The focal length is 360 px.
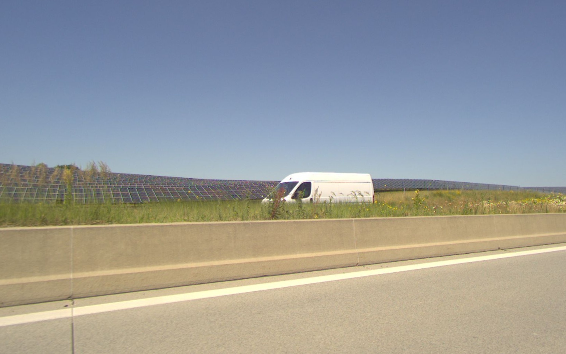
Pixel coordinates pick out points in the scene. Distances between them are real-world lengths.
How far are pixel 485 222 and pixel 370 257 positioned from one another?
4.35 metres

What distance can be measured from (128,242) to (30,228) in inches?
46.5

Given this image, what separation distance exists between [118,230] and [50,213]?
92 centimetres

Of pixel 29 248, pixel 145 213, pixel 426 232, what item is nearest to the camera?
pixel 29 248

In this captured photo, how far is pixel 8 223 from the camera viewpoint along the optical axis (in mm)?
4696

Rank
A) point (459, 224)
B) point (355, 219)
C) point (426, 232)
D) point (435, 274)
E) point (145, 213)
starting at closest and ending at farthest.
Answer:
point (435, 274)
point (145, 213)
point (355, 219)
point (426, 232)
point (459, 224)

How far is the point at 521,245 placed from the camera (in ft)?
32.4

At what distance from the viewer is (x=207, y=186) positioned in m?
8.48

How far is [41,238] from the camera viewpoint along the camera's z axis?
464 centimetres

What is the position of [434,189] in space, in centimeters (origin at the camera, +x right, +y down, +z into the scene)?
(2033, 158, 4847)

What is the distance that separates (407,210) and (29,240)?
8374mm

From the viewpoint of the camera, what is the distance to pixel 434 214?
874cm

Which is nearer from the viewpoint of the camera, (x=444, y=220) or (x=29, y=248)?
(x=29, y=248)

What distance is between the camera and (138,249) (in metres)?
5.24

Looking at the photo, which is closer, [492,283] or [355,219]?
[492,283]

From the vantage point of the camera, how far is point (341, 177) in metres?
17.4

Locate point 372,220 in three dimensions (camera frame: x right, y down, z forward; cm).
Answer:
(190, 89, 766)

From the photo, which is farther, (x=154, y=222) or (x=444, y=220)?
(x=444, y=220)

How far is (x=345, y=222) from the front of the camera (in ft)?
23.9

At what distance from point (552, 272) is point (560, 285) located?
1.06 m

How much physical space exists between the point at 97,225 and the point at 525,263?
8.02 m

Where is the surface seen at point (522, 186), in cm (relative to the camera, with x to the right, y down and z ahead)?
(3923, 159, 5930)

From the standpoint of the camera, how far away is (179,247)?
553cm
